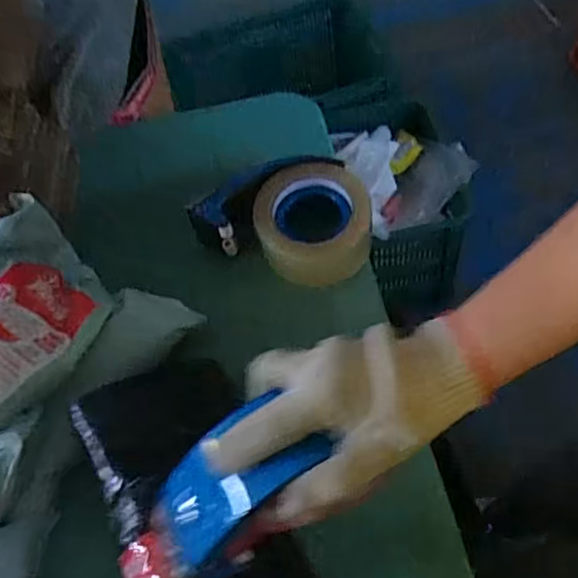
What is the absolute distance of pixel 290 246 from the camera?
57.1 cm

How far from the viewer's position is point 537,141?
148.1 centimetres

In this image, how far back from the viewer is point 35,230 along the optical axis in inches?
22.28

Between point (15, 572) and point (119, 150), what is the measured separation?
42.7 centimetres

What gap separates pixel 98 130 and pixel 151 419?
34.0 centimetres

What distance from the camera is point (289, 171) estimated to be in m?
0.60

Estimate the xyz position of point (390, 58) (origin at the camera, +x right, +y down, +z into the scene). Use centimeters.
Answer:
(25.1, -55.7, 151.1)

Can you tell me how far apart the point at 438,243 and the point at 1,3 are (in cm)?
77.9

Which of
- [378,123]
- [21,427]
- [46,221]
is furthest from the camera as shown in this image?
[378,123]

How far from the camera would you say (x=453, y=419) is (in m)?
0.33

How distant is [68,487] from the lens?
522 millimetres

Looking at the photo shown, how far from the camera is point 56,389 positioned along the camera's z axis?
0.51m

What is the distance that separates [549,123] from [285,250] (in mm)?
1153

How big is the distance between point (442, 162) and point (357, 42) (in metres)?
0.45

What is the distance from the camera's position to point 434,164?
1192 mm

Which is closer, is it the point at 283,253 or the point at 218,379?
the point at 218,379

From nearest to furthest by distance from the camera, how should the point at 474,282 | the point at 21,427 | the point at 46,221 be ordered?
the point at 21,427 < the point at 46,221 < the point at 474,282

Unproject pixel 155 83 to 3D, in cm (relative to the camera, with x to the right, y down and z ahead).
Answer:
(-17.2, -26.8, 85.1)

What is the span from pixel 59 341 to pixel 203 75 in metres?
1.17

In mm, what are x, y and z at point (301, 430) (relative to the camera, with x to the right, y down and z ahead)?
(8, 76, 325)

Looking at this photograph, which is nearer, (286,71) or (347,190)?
(347,190)

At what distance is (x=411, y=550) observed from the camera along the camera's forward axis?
0.44 metres

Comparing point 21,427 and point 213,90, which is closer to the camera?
point 21,427
